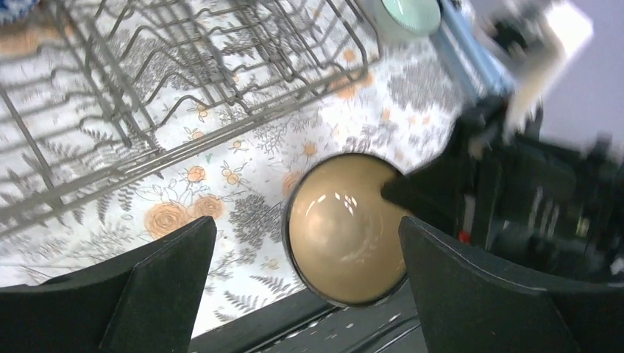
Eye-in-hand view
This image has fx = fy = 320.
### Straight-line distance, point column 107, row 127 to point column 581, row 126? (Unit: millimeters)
766 millimeters.

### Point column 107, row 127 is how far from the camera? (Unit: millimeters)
319 millimeters.

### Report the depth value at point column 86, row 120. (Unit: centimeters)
31.4 centimeters.

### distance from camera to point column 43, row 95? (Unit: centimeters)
30.8 centimeters.

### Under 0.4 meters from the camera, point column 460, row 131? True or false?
True.

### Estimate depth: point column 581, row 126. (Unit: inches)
23.2 inches.

